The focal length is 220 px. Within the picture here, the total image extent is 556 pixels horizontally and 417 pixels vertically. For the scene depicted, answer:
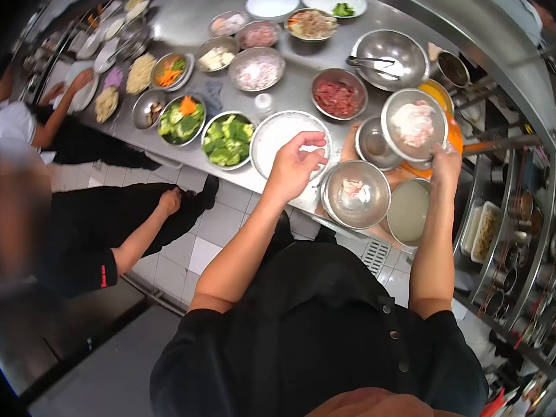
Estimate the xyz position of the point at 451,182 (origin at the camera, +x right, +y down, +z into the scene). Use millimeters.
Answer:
(331, -53, 315)

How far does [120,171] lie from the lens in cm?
174.2

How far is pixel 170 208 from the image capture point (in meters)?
0.739

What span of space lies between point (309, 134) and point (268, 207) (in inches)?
5.72

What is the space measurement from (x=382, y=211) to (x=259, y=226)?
0.362m

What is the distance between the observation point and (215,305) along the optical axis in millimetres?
334

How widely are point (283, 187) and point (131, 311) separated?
5.602ft

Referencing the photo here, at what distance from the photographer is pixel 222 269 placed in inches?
14.73

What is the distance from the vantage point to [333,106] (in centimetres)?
59.9

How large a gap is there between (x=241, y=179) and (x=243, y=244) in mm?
350

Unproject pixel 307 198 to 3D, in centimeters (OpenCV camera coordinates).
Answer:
(9.0, -3.1, 64.9)

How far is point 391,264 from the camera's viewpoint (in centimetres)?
163.7

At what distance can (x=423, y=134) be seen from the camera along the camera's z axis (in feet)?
1.272

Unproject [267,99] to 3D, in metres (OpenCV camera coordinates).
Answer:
(-0.028, -0.256, 0.460)

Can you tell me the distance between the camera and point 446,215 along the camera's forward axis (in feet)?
1.082

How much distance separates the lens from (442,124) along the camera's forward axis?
0.341 metres
